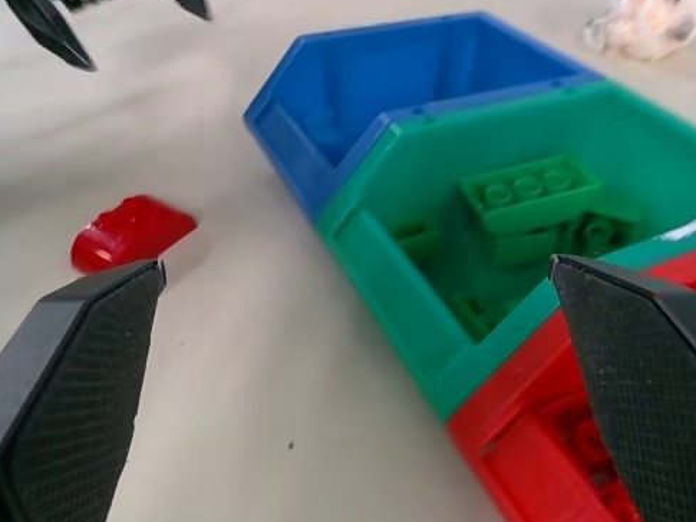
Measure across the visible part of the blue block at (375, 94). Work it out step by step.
True size ≈ 17.3 cm
Endpoints: (264, 150), (511, 27)
Size in pixels = √((511 − 264)² + (150 − 27)²) = 276 px
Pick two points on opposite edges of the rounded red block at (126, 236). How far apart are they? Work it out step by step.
True size ≈ 5.9 cm
Endpoints: (74, 267), (174, 208)
Size in pixels = √((174 − 74)² + (267 − 208)²) = 116 px
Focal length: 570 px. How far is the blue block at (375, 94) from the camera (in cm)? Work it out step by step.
Depth = focal length × true size / size in pixels = 570 × 17.3 / 276 = 35.7 cm
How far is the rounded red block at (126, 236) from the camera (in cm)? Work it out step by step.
Depth = focal length × true size / size in pixels = 570 × 5.9 / 116 = 29.0 cm
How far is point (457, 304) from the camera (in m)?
0.255
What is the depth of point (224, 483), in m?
0.208
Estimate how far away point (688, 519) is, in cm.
6.6
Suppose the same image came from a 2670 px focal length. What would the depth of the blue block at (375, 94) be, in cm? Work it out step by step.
Depth = focal length × true size / size in pixels = 2670 × 17.3 / 276 = 167.4 cm
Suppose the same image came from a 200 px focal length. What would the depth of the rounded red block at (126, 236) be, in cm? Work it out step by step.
Depth = focal length × true size / size in pixels = 200 × 5.9 / 116 = 10.2 cm
